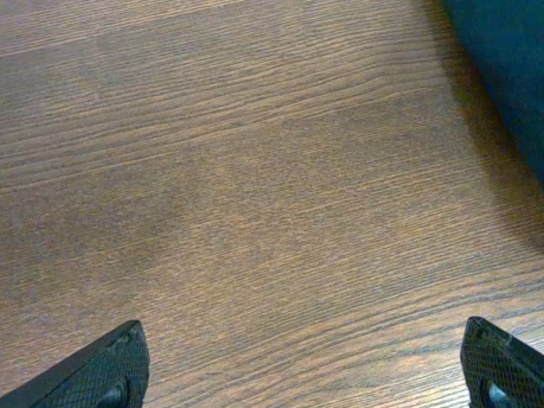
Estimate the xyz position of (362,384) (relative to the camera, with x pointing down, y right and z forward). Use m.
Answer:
(0.101, 0.051, 0.211)

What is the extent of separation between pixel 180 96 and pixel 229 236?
105 mm

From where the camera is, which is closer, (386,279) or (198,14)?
(386,279)

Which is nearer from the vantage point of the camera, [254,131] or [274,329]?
[274,329]

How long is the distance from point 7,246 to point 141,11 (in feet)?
0.613

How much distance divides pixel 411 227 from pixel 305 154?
82 mm

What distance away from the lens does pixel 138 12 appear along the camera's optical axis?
294 mm

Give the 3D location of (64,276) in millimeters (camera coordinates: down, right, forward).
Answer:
(44, -125, 245)

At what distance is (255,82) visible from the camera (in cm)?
27.0

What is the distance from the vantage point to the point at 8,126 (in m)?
0.277

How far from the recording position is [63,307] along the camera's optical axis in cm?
24.0

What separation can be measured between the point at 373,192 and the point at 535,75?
0.113 metres

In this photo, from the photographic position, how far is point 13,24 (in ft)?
0.986

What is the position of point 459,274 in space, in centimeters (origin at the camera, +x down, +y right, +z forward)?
(4.3, 11.3, 22.2)

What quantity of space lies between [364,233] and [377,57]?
127 mm

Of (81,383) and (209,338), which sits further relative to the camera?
(209,338)

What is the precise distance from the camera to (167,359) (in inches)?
8.88

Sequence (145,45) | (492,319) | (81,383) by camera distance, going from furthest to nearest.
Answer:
(145,45) → (492,319) → (81,383)

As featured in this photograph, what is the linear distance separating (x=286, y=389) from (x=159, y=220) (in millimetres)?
127

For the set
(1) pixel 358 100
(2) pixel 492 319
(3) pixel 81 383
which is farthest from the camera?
(1) pixel 358 100

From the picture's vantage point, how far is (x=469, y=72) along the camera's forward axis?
0.844 feet

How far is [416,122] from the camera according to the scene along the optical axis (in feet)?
0.822

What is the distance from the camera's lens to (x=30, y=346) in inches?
9.26
